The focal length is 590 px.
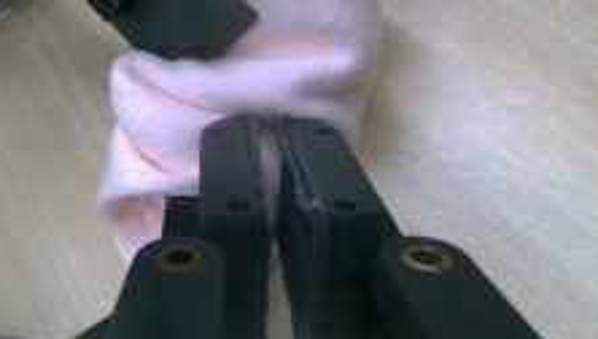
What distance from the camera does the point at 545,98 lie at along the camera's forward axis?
0.375 feet

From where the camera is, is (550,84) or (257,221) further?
(550,84)

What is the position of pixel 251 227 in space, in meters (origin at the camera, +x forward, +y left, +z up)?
(0.072, 0.006, -0.007)

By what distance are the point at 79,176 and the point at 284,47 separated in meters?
0.067

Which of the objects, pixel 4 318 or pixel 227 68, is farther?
pixel 4 318

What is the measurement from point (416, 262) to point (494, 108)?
5.8 centimetres

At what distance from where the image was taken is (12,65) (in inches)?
6.26

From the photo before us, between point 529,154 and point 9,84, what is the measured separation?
0.133 m

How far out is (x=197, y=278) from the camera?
0.201 feet

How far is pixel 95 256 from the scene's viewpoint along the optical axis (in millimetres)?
130

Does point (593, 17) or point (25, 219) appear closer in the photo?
point (593, 17)

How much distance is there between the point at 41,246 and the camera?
135 mm

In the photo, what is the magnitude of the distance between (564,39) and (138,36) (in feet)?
0.263

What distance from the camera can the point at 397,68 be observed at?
12.5 cm

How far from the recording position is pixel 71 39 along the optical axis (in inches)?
6.12

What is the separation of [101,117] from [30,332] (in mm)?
54

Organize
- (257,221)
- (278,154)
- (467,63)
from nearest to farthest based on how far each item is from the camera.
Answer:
(257,221), (278,154), (467,63)

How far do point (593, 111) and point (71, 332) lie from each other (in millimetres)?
112

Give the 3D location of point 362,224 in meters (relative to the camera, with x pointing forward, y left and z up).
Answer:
(0.071, -0.007, -0.006)

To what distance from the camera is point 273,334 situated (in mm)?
102

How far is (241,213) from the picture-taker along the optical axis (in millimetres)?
71

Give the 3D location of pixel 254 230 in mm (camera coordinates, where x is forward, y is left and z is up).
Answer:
(72, 6, -7)

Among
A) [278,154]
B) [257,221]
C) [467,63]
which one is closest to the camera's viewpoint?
[257,221]
